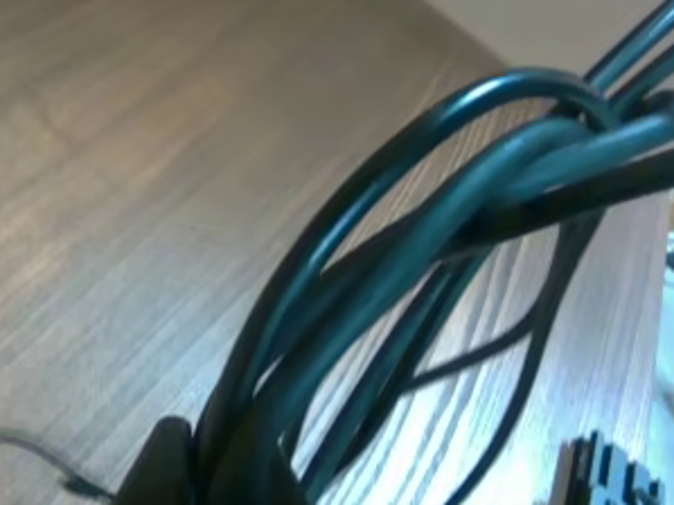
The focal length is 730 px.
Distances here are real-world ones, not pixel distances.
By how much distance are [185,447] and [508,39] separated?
0.79 m

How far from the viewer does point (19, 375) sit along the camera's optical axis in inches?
14.26

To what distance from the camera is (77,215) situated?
430 millimetres

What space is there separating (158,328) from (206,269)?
56mm

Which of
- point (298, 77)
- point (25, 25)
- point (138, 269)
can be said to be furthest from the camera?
point (298, 77)

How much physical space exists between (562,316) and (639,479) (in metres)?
0.13

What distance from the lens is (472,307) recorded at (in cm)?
57.6

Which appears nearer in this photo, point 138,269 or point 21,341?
point 21,341

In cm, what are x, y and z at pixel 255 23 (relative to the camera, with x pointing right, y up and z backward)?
(-7.1, 20.0, -62.5)

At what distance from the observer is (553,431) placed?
55.2cm

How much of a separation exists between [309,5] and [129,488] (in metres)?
0.66

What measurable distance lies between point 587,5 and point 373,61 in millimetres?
234

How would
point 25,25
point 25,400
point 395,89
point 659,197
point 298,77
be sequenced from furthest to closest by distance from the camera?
1. point 659,197
2. point 395,89
3. point 298,77
4. point 25,25
5. point 25,400

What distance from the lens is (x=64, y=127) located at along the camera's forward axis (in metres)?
0.46

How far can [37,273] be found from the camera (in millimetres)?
396

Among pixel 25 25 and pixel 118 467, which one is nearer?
pixel 118 467

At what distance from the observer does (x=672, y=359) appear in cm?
216.5

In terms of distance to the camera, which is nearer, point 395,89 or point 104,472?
point 104,472

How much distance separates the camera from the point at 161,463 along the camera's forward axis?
0.08m

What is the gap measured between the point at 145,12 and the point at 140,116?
115mm

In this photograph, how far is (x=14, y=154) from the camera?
1.401 feet

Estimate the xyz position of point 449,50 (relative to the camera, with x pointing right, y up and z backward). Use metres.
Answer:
(0.114, 0.209, -0.770)

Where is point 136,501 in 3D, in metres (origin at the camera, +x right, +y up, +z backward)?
(-0.019, -0.024, -0.069)
